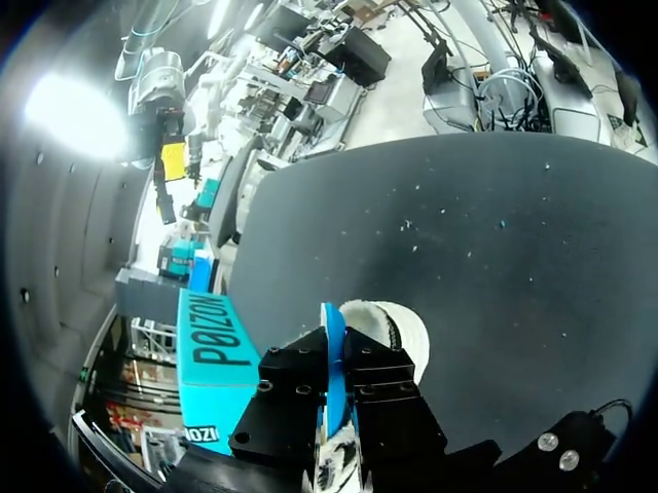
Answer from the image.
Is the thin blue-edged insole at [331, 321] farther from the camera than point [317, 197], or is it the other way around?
point [317, 197]

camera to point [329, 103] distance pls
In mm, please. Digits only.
1458

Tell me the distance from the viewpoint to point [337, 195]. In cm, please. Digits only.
28.4

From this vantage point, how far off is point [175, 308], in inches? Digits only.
53.1

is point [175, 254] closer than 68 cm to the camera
Nope.

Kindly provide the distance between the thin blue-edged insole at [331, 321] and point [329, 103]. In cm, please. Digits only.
183.4

